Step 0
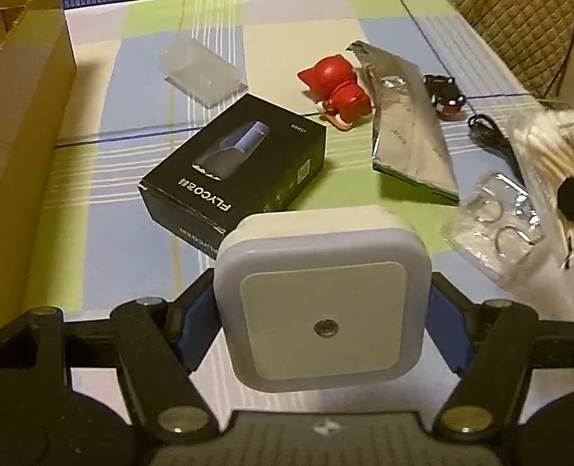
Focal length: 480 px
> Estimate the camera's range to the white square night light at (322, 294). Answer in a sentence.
The white square night light at (322, 294) is at a depth of 13.4 cm.
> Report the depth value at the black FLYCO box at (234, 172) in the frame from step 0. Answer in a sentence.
The z-distance from the camera to the black FLYCO box at (234, 172) in the frame from step 0 is 33.7 cm.
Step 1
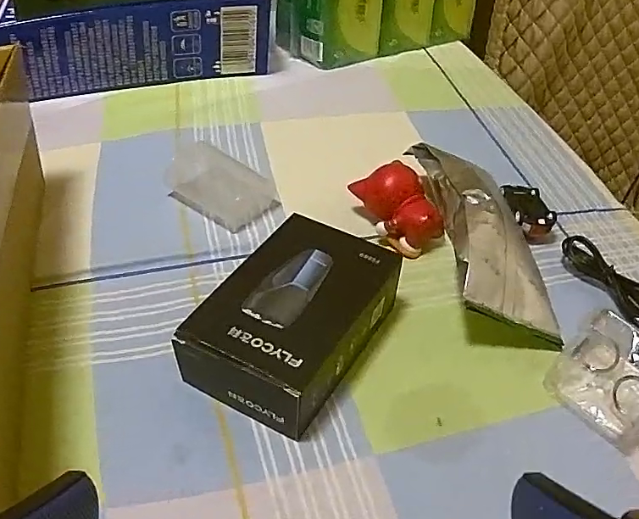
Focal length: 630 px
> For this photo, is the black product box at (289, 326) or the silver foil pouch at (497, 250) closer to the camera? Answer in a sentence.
Of the black product box at (289, 326) and the silver foil pouch at (497, 250), the one in front from the camera's view is the black product box.
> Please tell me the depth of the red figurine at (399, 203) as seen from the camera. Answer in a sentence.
Measured from the camera, the red figurine at (399, 203) is 45.7 cm away.
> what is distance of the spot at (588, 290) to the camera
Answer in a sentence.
From the lens, the spot at (588, 290) is about 44.7 cm away.
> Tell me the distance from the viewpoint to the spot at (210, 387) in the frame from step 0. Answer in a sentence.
The spot at (210, 387) in the frame from step 0 appears at a camera distance of 28.6 cm.
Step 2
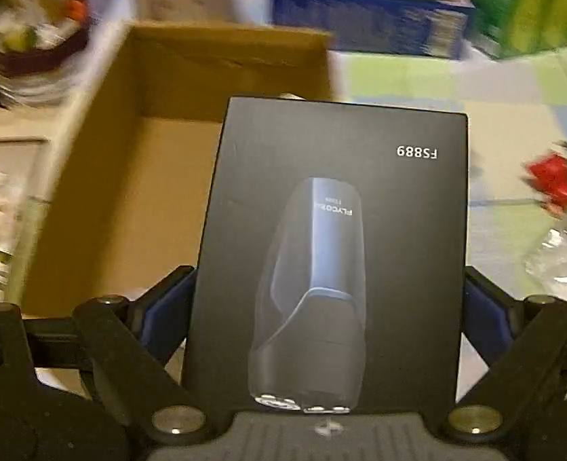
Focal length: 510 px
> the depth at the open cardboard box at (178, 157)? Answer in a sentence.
The open cardboard box at (178, 157) lies at roughly 53.5 cm from the camera.
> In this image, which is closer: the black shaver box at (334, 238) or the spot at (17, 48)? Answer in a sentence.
Of the black shaver box at (334, 238) and the spot at (17, 48), the lower depth value goes to the black shaver box at (334, 238).
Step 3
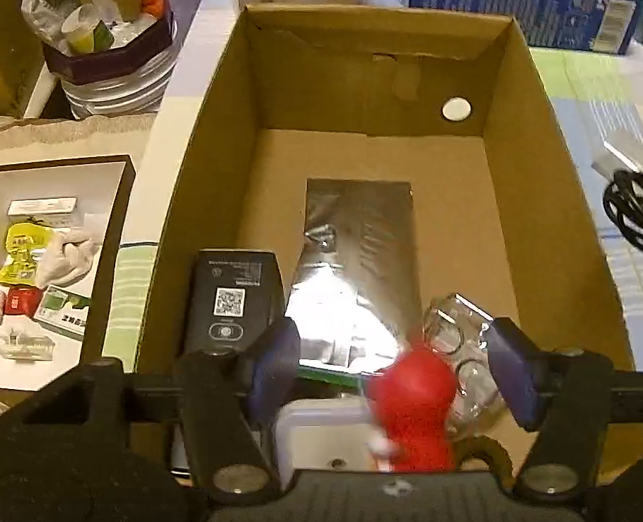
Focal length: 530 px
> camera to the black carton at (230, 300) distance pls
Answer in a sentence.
The camera sees the black carton at (230, 300) at a depth of 27.9 cm.
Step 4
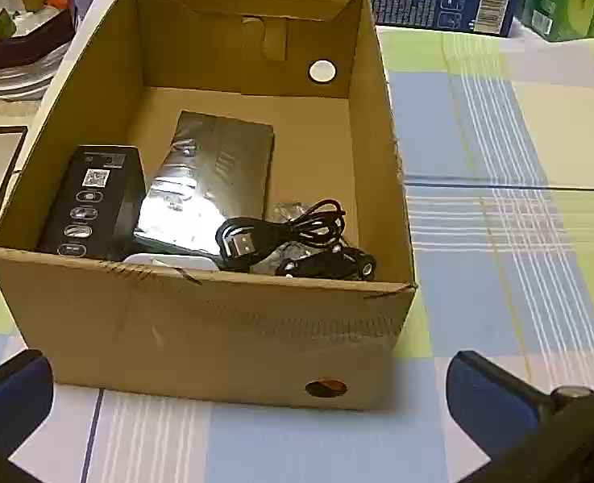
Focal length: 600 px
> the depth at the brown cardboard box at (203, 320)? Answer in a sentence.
Relative to the camera, the brown cardboard box at (203, 320) sits at a depth of 30.0 cm.
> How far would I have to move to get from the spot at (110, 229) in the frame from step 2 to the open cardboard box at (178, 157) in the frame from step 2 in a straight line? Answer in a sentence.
The 3D distance between the spot at (110, 229) in the frame from step 2 and the open cardboard box at (178, 157) in the frame from step 2 comes to 11.6 cm.
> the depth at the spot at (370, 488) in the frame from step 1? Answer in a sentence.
The scene depth at the spot at (370, 488) in the frame from step 1 is 31.6 cm.
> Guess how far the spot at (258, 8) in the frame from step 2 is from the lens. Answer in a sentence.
Relative to the camera, the spot at (258, 8) in the frame from step 2 sits at a depth of 73.3 cm.
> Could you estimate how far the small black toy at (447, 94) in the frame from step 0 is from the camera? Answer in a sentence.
The range from the camera to the small black toy at (447, 94) in the frame from step 0 is 44.2 cm.
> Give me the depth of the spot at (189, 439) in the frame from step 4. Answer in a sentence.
The depth of the spot at (189, 439) in the frame from step 4 is 35.4 cm.
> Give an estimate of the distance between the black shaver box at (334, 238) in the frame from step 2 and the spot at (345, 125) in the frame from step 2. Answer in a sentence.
A string stretched from the black shaver box at (334, 238) in the frame from step 2 to the spot at (345, 125) in the frame from step 2 would measure 3.5 cm.
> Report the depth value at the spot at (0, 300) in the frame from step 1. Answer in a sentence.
From the look of it, the spot at (0, 300) in the frame from step 1 is 31.6 cm from the camera.
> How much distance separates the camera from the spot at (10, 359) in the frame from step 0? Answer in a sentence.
The range from the camera to the spot at (10, 359) in the frame from step 0 is 8.4 cm.
